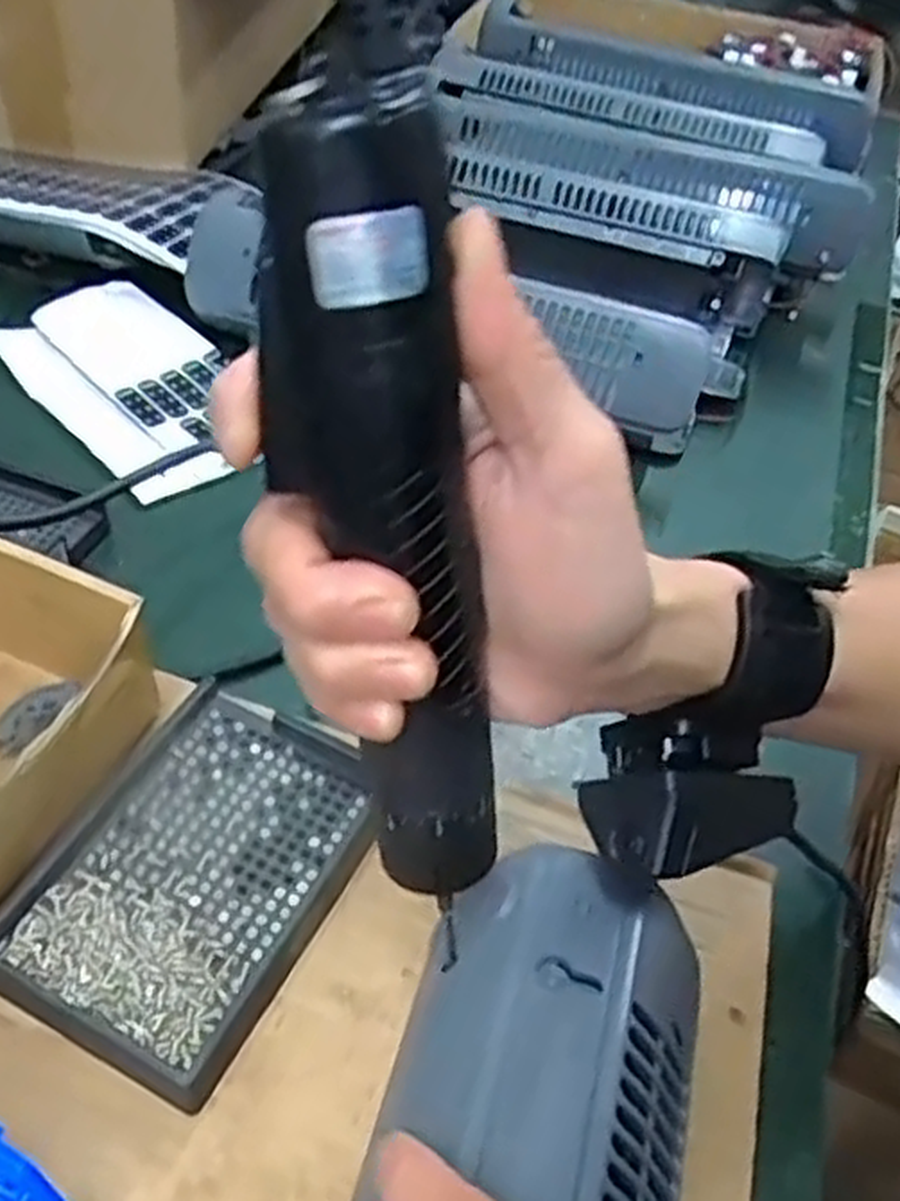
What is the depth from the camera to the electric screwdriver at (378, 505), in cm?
25.0
